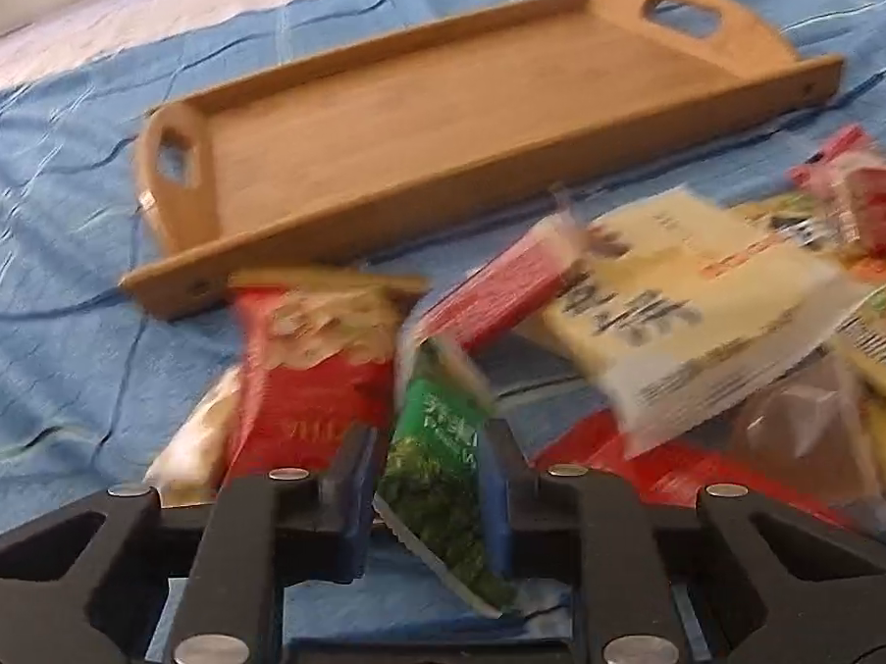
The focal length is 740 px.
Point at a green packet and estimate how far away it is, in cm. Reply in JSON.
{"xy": [427, 493], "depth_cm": 14.2}
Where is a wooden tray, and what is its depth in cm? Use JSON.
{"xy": [345, 152], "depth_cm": 38.7}
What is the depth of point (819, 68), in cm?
33.7
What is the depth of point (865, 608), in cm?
6.0
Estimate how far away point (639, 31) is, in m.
0.469
